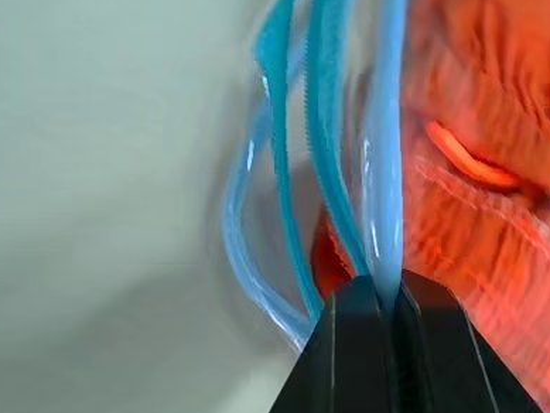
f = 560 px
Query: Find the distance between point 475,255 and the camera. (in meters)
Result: 0.127 m
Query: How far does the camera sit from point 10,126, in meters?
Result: 0.123 m
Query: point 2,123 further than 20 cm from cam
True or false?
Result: false
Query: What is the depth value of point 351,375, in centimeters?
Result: 6.4 cm
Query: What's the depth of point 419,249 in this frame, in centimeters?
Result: 12.3 cm
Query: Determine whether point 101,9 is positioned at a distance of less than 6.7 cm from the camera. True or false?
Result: false
